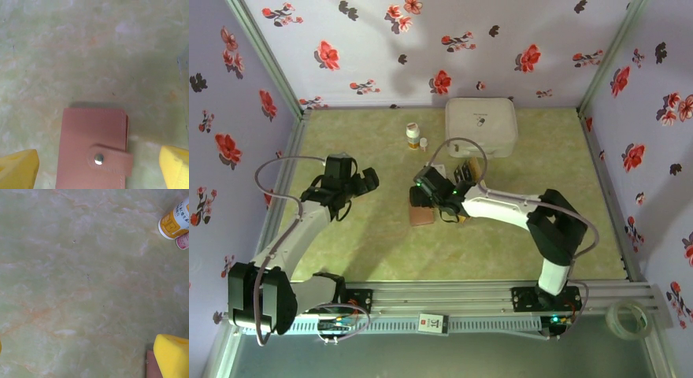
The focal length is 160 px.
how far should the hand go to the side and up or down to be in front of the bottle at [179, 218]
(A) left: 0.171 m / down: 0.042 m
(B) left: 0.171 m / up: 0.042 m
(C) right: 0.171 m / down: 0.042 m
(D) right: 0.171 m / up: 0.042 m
(D) right: 0.171 m / up: 0.042 m
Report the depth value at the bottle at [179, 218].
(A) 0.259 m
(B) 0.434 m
(A) 0.259 m
